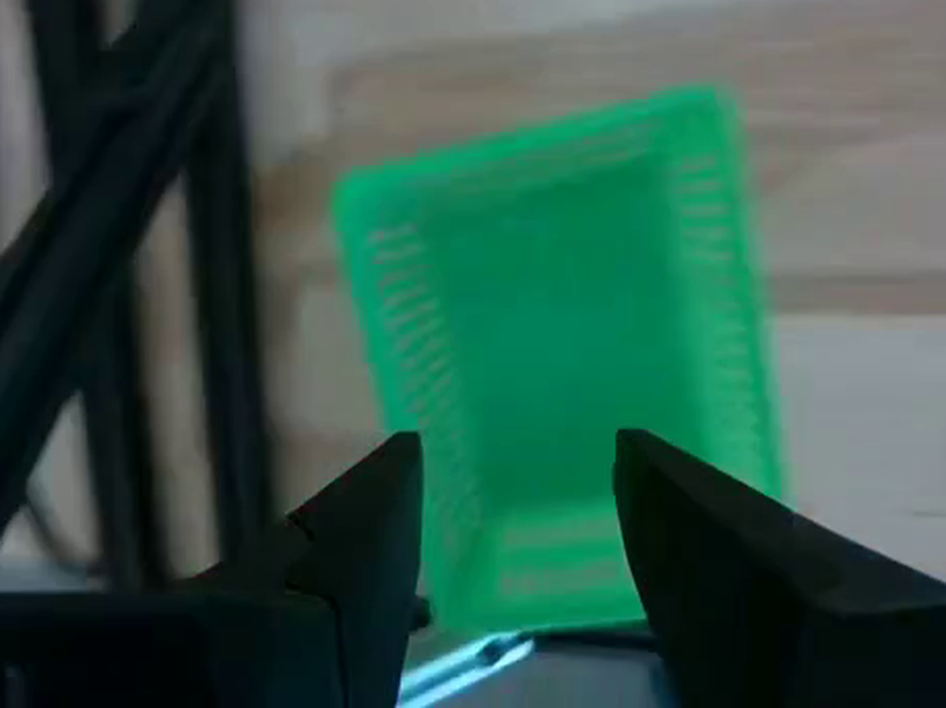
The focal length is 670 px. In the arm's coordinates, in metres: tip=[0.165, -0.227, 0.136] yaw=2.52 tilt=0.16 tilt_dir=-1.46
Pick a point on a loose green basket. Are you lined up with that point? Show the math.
Loose green basket: at (564, 339)
Where the gripper would land: (528, 308)
Gap right in the image ≈ 0.014 m
Gap up in the image ≈ -0.012 m
Image right, in the arm's axes = (cos(yaw), sin(yaw)) = (cos(2.52), sin(2.52)) = (-0.813, 0.582)
Image up, in the arm's axes = (-sin(yaw), cos(yaw)) = (-0.582, -0.813)
Move = gap right · image right + gap up · image up = 0.014 · (-0.813, 0.582) + (-0.012) · (-0.582, -0.813) = (-0.004, 0.018) m
Goal = tip + move = (0.165, -0.227) + (-0.004, 0.018) = (0.161, -0.209) m
Length of the move = √((-0.004)² + 0.018²) = 0.018 m
Lined up (within 0.02 m)? 0.018 < 0.02, so yes
